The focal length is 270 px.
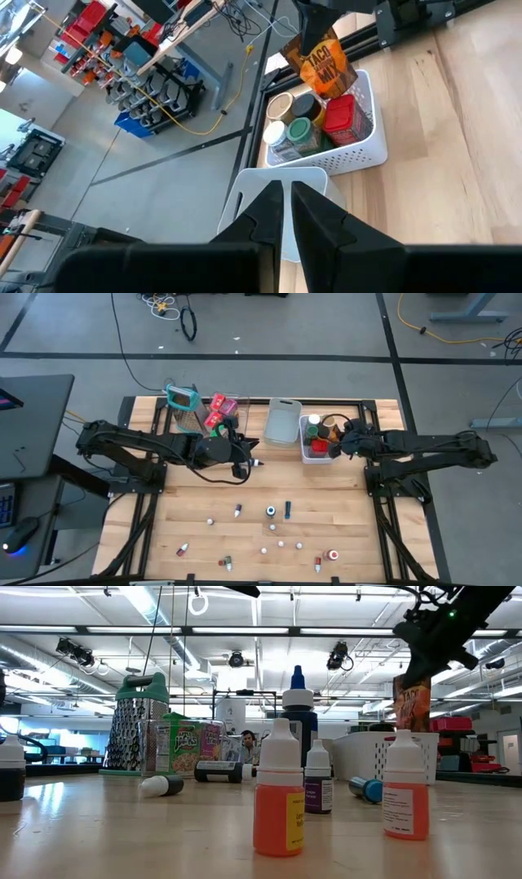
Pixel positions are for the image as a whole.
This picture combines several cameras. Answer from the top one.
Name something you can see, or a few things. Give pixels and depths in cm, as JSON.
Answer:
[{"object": "taco mix packet", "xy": [327, 66], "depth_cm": 38.6}]

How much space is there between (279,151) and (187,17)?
197.6 centimetres

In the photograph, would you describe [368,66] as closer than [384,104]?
No

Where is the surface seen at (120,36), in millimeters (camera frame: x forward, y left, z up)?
(2481, 1347, 1070)

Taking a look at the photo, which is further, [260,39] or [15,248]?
[260,39]

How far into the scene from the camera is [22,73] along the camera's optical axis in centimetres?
486.0

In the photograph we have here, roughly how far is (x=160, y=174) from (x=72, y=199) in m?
2.615

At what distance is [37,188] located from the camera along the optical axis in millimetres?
5648

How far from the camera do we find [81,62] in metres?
2.757

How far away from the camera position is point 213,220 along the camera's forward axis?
77.80 inches

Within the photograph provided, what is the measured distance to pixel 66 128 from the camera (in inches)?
223.50

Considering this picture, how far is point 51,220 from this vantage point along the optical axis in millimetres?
2122

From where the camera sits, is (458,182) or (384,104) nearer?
(458,182)

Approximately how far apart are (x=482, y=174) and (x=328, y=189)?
189 millimetres

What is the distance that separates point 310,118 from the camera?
16.74 inches

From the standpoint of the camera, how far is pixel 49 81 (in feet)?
16.365

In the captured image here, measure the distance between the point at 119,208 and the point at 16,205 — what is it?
400.3cm

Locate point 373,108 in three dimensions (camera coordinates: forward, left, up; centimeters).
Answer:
(38.1, -15.9, 5.9)
